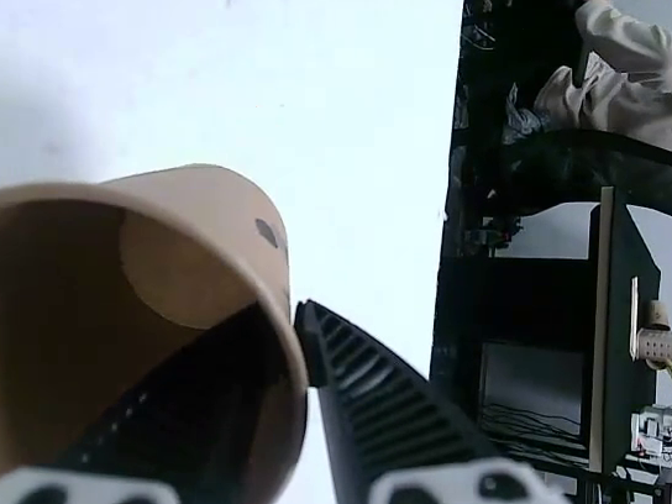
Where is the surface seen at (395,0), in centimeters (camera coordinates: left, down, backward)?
(-4.0, -16.8, -37.2)

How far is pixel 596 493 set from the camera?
102.9 cm

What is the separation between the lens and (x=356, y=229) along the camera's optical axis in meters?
0.33

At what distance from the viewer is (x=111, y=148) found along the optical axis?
200 millimetres

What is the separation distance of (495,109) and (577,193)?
270 millimetres

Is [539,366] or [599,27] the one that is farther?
[539,366]

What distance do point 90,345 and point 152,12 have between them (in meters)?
0.13

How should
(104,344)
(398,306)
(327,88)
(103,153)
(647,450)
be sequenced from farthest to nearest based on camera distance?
1. (647,450)
2. (398,306)
3. (327,88)
4. (103,153)
5. (104,344)

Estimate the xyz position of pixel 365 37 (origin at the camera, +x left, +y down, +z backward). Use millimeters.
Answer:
(-18, -131, -340)

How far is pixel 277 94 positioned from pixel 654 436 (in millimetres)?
1139

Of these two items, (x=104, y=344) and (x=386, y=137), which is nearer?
(x=104, y=344)

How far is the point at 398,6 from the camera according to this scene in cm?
37.5

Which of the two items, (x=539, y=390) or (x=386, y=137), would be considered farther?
(x=539, y=390)

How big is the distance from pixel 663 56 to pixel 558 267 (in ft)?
1.50

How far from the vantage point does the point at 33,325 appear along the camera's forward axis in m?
0.14

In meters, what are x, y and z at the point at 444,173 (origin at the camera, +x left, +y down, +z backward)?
(-0.083, -0.060, -0.427)

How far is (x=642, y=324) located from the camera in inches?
49.37

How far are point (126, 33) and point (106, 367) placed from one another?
12.4 cm

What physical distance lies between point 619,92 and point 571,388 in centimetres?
72.6

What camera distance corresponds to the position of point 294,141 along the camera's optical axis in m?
0.28

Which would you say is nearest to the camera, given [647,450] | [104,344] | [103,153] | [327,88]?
[104,344]

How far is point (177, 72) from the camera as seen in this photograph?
8.85 inches

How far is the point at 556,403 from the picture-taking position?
4.749ft
